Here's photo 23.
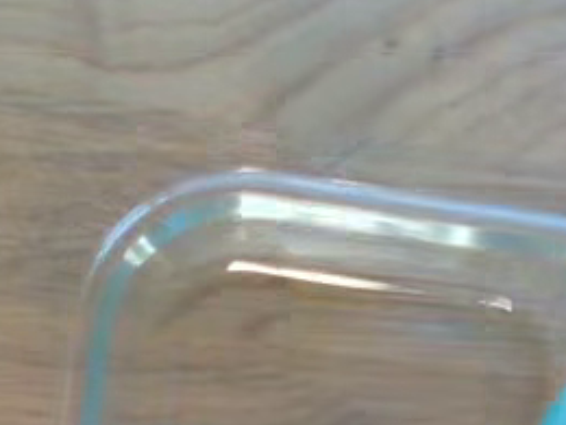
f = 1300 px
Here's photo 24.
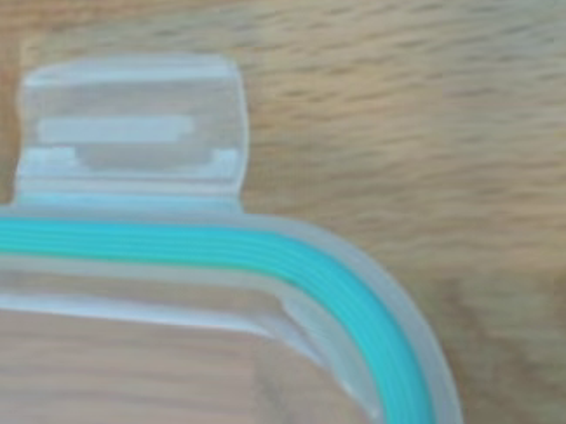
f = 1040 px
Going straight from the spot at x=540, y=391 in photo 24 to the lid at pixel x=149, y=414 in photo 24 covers 69 millimeters.
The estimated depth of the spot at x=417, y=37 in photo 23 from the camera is 316 millimeters.
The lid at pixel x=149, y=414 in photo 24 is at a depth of 189 millimeters.
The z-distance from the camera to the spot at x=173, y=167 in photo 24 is 188 millimeters.
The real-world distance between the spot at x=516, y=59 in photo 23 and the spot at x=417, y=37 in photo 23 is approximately 24 millimeters.
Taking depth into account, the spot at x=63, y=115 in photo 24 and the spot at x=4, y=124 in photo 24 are 14 millimeters apart.
